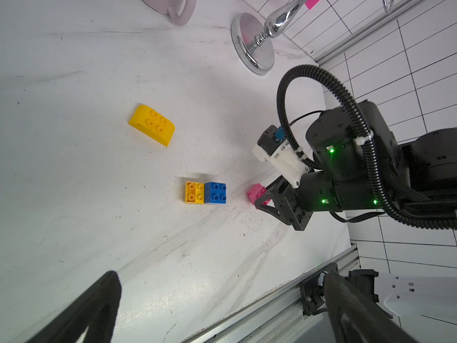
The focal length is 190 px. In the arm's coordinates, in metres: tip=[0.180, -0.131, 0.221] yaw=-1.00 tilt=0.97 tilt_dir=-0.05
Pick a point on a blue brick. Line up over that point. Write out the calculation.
Blue brick: pixel (215, 189)
Spot straight below the gripper: (119, 249)
Error right in the picture ≈ 0.122 m
Error up in the picture ≈ 0.081 m
Picture right, in the arm's axes = (cos(yaw), sin(yaw)) = (cos(-1.00), sin(-1.00)) = (0.540, -0.841)
Picture up, in the arm's axes = (-sin(yaw), cos(yaw)) = (0.841, 0.540)
Move = error right × picture right + error up × picture up = 0.122 × (0.540, -0.841) + 0.081 × (0.841, 0.540) = (0.134, -0.059) m
Goal = tip + move = (0.180, -0.131) + (0.134, -0.059) = (0.314, -0.190) m
Distance to move = √(0.134² + (-0.059)²) = 0.146 m
Lined up before moving (within 0.02 m)? 0.146 ≥ 0.02, so no
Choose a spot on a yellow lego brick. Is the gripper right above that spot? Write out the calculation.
Yellow lego brick: pixel (146, 120)
Spot straight below the gripper: (119, 249)
Error right in the picture ≈ 0.010 m
Error up in the picture ≈ 0.165 m
Picture right, in the arm's axes = (cos(yaw), sin(yaw)) = (cos(-1.00), sin(-1.00)) = (0.540, -0.841)
Picture up, in the arm's axes = (-sin(yaw), cos(yaw)) = (0.841, 0.540)
Move = error right × picture right + error up × picture up = 0.010 × (0.540, -0.841) + 0.165 × (0.841, 0.540) = (0.144, 0.081) m
Goal = tip + move = (0.180, -0.131) + (0.144, 0.081) = (0.324, -0.050) m
Distance to move = √(0.144² + 0.081²) = 0.165 m
Lined up (within 0.02 m)? 0.165 ≥ 0.02, so no
